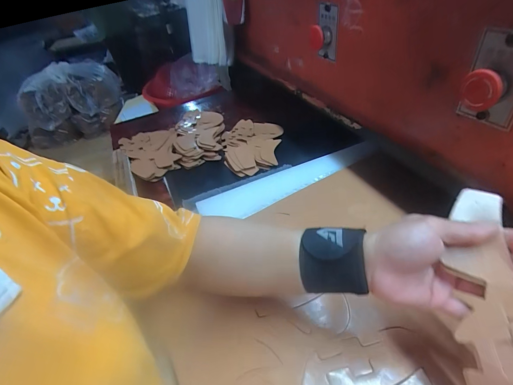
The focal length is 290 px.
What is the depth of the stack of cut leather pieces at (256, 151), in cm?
66.8
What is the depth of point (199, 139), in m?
0.695
